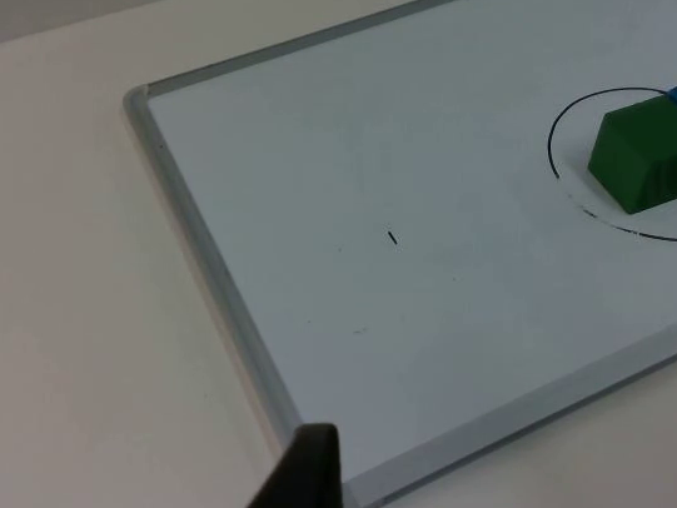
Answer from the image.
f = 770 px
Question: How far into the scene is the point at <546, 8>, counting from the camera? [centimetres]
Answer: 66.5 centimetres

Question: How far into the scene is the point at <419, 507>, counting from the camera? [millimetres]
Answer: 388 millimetres

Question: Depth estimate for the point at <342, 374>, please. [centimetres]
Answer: 43.9 centimetres

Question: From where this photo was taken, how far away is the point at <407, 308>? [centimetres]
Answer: 46.6 centimetres

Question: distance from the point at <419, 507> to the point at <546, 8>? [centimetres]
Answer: 46.0 centimetres

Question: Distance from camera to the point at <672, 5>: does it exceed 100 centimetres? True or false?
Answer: false

